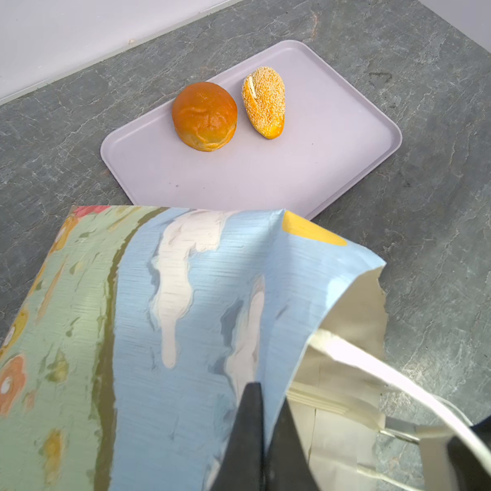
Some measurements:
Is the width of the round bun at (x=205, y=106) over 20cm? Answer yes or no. No
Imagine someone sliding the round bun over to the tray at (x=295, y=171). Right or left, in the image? right
